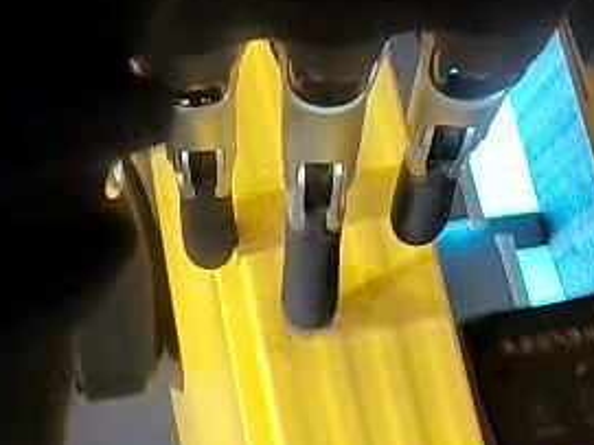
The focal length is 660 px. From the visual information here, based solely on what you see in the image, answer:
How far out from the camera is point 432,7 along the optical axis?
0.08 m

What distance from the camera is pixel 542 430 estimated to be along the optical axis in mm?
370

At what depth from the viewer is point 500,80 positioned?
12.9 centimetres

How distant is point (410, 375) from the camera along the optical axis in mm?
194

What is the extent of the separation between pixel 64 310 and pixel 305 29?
0.04m

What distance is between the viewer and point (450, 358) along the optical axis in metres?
0.20

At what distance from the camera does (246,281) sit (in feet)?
0.65

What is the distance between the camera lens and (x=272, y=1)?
72 mm

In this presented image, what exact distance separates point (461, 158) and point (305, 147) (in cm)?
3.8

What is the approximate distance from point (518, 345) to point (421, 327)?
221 mm

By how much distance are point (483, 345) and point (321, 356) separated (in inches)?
8.90

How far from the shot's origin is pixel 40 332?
0.223 feet

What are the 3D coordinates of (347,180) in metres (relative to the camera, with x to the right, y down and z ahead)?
(0.011, -0.009, 0.161)

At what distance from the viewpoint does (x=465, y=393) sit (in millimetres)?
197

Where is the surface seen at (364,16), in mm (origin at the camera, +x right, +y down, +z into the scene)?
(7, -22, 80)

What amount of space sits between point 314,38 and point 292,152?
0.213 ft

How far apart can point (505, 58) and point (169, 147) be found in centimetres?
6.3

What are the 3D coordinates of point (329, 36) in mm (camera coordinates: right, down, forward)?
(4, -21, 84)
